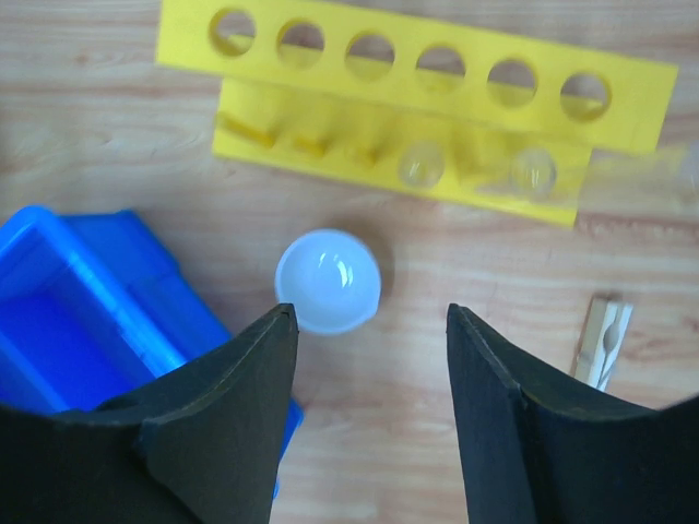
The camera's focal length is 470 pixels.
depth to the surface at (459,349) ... 12 centimetres
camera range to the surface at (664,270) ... 29 centimetres
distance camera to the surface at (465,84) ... 20 centimetres
